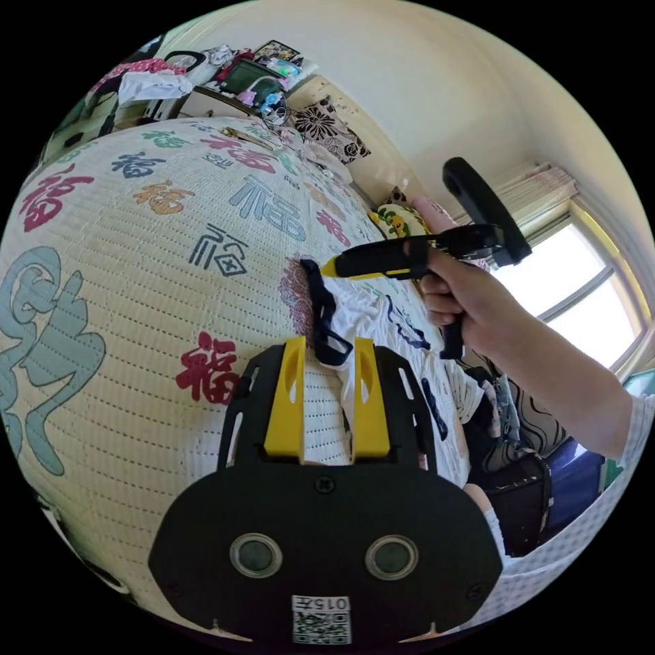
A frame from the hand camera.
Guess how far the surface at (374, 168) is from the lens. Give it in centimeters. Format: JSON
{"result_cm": 140.9}
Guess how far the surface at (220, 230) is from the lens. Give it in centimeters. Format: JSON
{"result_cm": 18.6}
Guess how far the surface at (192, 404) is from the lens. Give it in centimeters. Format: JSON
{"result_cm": 10.5}
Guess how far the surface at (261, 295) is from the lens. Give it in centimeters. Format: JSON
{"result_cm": 19.5}
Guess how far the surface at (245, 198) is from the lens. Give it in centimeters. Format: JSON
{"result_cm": 24.9}
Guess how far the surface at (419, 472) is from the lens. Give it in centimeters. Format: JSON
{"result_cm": 4.7}
